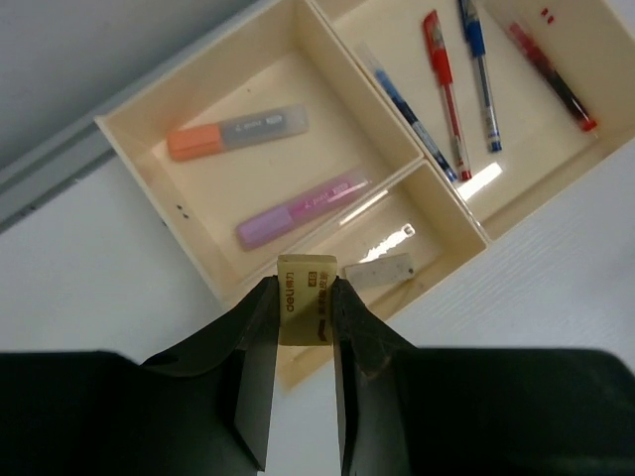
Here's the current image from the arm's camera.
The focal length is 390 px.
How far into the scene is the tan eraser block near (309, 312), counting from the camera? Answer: 13.9 cm
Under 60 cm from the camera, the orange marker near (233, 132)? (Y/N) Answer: Y
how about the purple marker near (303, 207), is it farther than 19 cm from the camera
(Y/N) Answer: Y
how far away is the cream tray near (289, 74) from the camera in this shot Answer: 33.1 cm
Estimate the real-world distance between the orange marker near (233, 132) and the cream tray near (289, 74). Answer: 7.2 cm
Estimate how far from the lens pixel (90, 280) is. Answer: 32.4 cm
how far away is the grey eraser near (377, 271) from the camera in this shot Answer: 31.5 cm
